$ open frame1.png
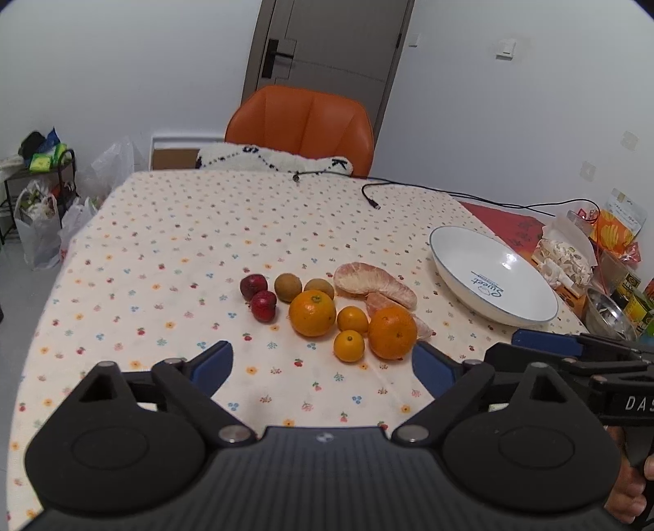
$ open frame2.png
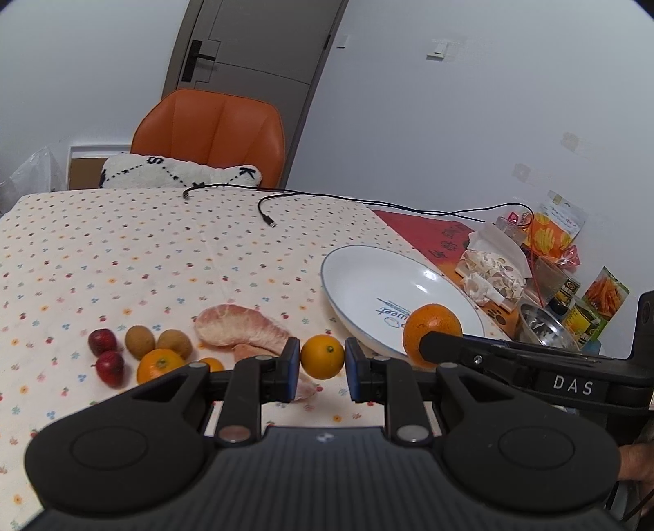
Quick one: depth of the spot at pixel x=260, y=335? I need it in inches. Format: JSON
{"result_in": 9.6}
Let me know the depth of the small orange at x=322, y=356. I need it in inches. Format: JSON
{"result_in": 5.9}
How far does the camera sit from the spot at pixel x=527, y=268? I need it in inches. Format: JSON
{"result_in": 17.5}
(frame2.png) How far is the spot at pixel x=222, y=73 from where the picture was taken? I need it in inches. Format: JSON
{"result_in": 50.1}
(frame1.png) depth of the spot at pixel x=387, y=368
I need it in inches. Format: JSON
{"result_in": 9.3}
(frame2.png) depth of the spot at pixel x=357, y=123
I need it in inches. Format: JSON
{"result_in": 52.7}
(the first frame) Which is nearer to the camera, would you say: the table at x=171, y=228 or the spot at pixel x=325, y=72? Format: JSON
{"result": "table at x=171, y=228"}
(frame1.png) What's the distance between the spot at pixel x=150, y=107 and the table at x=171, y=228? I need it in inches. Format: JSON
{"result_in": 56.7}
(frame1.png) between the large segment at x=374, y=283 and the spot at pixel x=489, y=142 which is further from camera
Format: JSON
{"result": "spot at pixel x=489, y=142"}
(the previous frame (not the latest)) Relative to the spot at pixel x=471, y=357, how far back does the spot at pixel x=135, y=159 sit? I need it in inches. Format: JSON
{"result_in": 38.2}
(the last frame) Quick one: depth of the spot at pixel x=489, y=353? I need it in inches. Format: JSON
{"result_in": 4.8}
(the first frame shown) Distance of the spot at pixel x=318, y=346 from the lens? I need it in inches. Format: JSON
{"result_in": 9.5}
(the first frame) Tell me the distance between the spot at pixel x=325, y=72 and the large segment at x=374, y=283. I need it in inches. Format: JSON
{"result_in": 63.4}
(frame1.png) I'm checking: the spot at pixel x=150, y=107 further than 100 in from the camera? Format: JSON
{"result": false}
